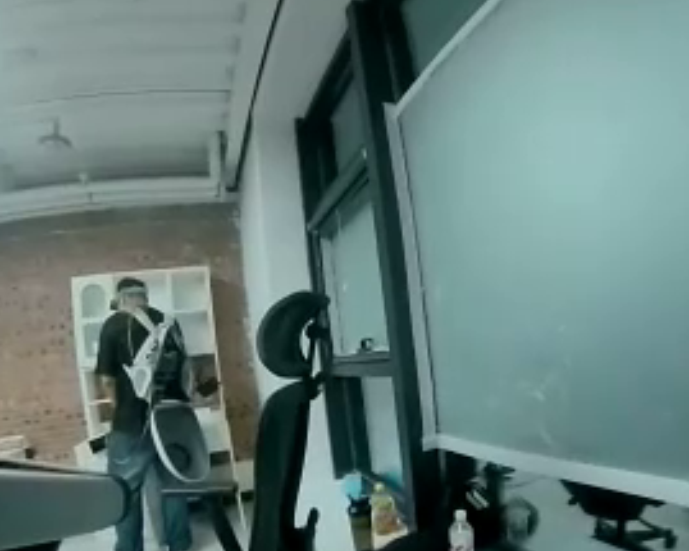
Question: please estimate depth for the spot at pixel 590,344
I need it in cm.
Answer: I'd say 72.8cm.

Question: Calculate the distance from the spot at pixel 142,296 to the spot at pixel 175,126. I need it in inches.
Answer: roughly 52.7in

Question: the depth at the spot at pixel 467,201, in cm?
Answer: 113.1cm, roughly.

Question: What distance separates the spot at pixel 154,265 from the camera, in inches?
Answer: It's about 119.2in away.

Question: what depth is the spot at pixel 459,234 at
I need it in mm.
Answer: It's roughly 1166mm from the lens.

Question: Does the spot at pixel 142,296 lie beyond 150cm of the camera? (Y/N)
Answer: Y

